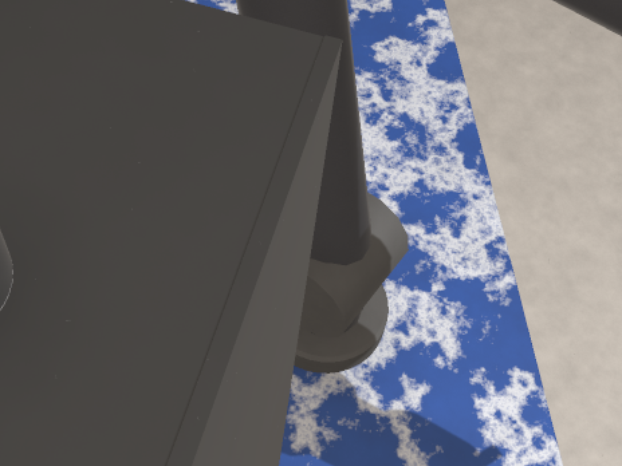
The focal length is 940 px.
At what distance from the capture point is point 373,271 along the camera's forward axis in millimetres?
847

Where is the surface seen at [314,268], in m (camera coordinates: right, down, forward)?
(0.003, 0.031, 0.818)

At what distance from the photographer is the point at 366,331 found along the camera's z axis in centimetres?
93.6

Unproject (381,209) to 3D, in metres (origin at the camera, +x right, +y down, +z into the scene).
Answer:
(0.064, -0.021, 0.860)

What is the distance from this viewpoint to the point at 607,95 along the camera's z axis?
2.37 metres

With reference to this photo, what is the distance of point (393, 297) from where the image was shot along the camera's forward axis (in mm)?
1000

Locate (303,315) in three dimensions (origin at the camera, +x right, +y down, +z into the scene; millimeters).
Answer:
(-7, 77, 874)

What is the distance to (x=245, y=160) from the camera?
363mm

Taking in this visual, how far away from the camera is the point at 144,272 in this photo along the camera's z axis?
333mm

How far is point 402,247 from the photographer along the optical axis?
2.878ft

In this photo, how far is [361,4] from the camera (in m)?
1.23

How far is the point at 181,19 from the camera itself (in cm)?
40.0
